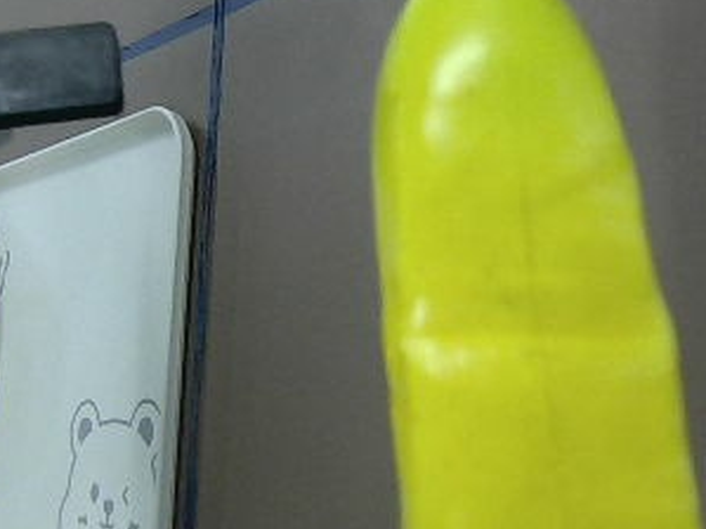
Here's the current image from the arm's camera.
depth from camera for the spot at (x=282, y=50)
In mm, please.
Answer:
535
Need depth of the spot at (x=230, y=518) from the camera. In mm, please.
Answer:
520
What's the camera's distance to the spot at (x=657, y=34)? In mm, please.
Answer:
363
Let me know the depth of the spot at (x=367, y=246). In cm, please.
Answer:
46.8
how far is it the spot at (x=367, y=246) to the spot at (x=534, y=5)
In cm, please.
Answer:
34.3
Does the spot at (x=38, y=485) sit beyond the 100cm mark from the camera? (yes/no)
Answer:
No
